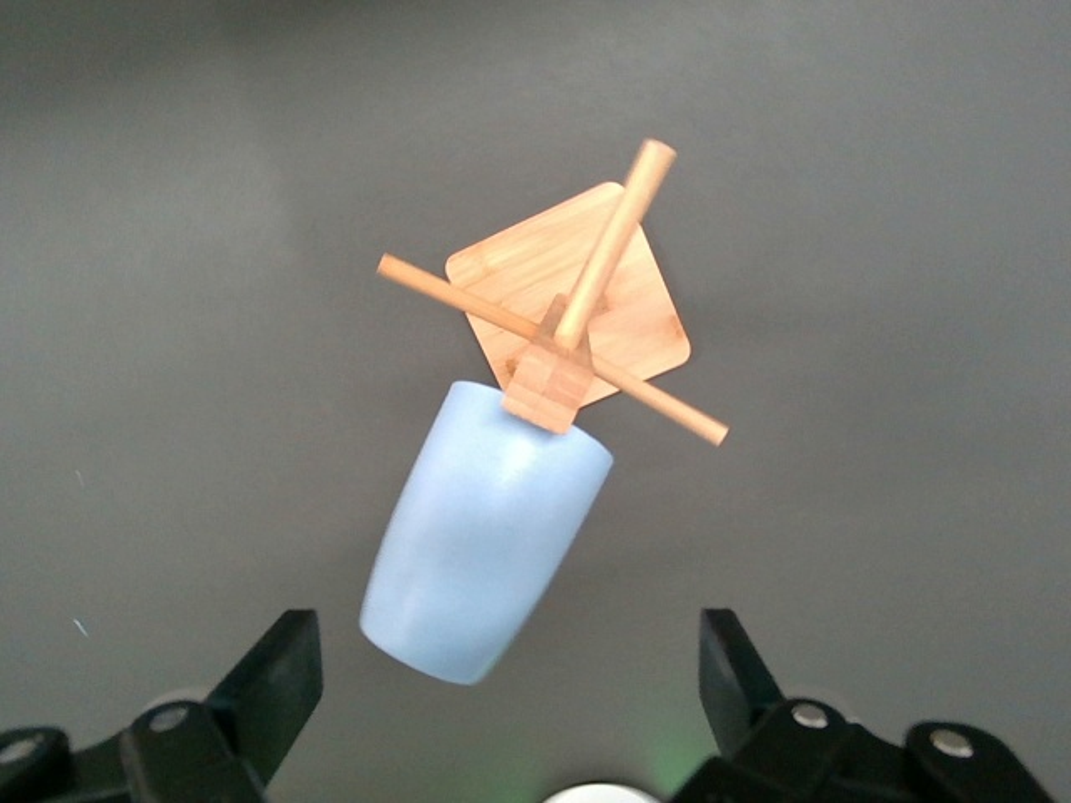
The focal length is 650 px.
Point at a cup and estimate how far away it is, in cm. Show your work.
Position in the image: (499, 492)
Edges: (399, 499), (552, 575)
Span in pixels = √((552 - 399)² + (575 - 499)²) = 171 px
Actual span ≈ 6.6 cm
Distance from the camera = focal length · actual span / span in pixels = 650 · 6.6 / 171 = 25.1 cm
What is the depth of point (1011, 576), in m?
0.582
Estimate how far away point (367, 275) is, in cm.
55.5
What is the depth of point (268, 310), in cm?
56.5
